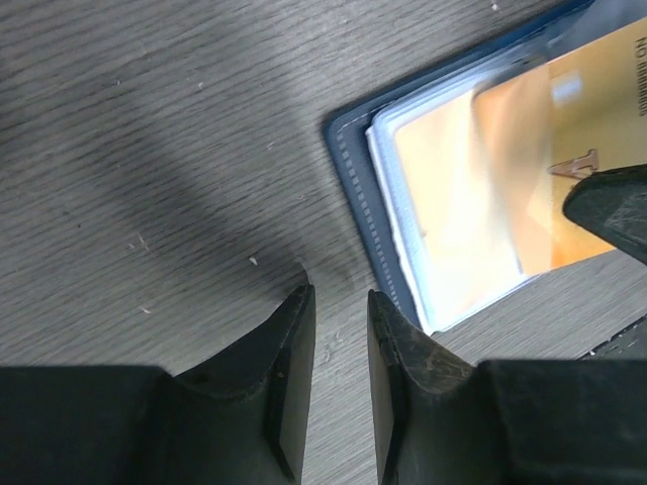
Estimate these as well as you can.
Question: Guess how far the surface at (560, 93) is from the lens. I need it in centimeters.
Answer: About 13.1 cm.

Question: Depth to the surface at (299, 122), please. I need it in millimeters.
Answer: About 121 mm.

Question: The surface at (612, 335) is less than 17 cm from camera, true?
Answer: No.

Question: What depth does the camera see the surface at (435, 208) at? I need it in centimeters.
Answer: About 14.5 cm.

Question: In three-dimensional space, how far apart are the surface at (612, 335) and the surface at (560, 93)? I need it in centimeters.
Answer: About 19.9 cm.

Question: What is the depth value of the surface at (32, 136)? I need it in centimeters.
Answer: About 10.0 cm.

